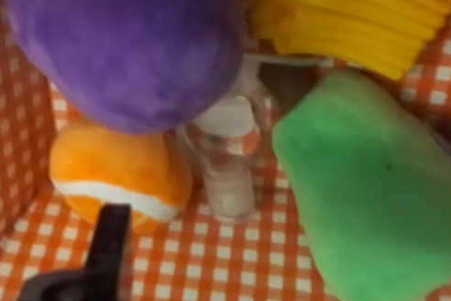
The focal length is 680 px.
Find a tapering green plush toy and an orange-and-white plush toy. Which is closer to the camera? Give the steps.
Tapering green plush toy: pixel (383, 198), depth ≈ 21.9 cm
Orange-and-white plush toy: pixel (120, 174), depth ≈ 25.3 cm
Compare the depths: 21.9 < 25.3
Closer to the camera: tapering green plush toy
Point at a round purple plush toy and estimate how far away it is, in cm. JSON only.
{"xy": [130, 8], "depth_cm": 17.3}
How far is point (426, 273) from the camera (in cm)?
22.4
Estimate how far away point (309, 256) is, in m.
0.269
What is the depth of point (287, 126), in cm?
23.4
